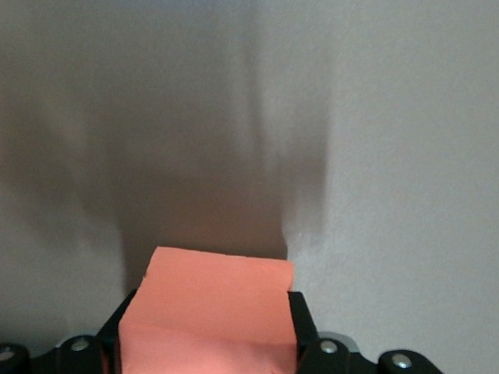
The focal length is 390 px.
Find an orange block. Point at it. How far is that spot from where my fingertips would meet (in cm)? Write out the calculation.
Where the fingertips would meet: at (216, 322), depth ≈ 16.4 cm
Orange block: at (207, 336), depth ≈ 11.8 cm
Forward = object depth − fingertip depth = 11.8 − 16.4 = -4.6 cm
Right of the fingertips ≈ 0.0 cm
Down from the fingertips ≈ -1.3 cm
Total distance = √(forward² + right² + down²) = √((-4.6)² + 0.0² + (-1.3)²) = 4.8 cm
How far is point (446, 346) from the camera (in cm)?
18.9
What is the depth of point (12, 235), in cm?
17.4
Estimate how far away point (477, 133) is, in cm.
16.4
